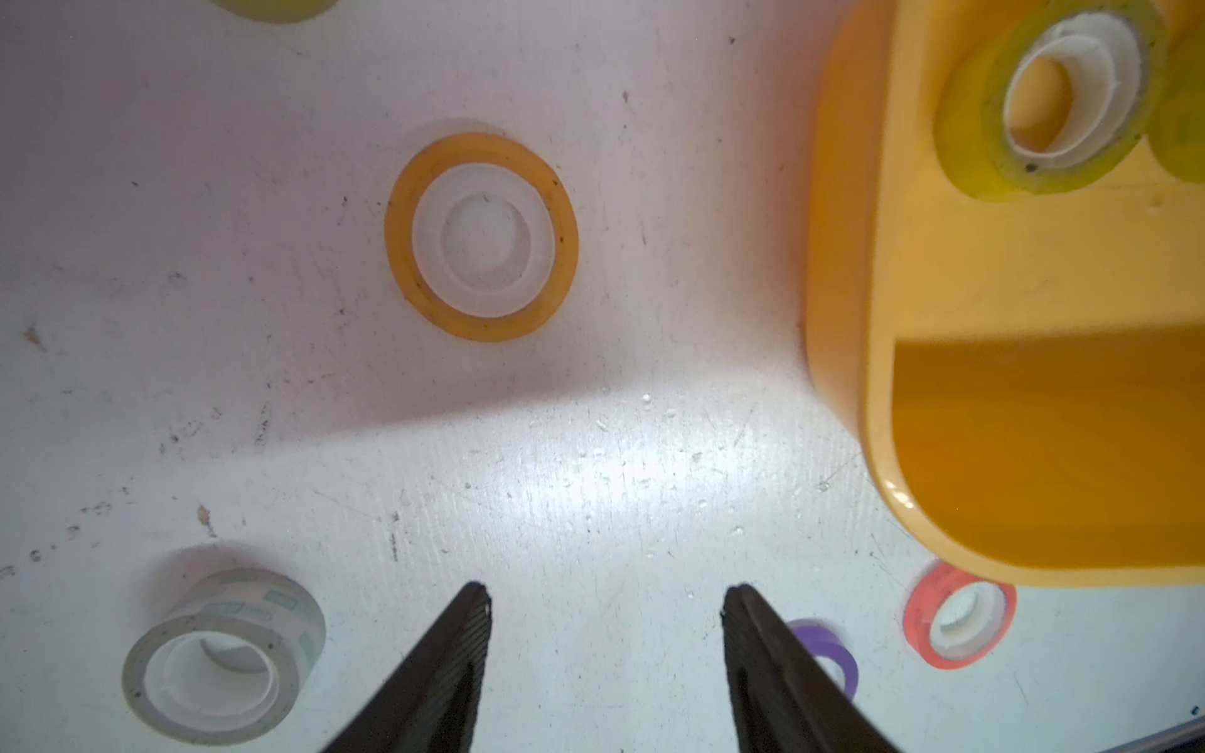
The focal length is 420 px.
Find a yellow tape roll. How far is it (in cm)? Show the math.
Location: (474, 150)
Endpoints: (388, 255), (575, 218)
Span in pixels = √((575 - 388)² + (255 - 218)²) = 191 px
True span ≈ 5.3 cm
Distance = focal length × true span / span in pixels = 420 × 5.3 / 191 = 11.7 cm
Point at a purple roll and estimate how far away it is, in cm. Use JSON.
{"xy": [818, 639], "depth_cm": 18.3}
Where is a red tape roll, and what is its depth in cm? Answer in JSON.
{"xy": [956, 644], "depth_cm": 20.4}
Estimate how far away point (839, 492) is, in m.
0.171
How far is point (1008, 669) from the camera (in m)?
0.216
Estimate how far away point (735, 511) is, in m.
0.165
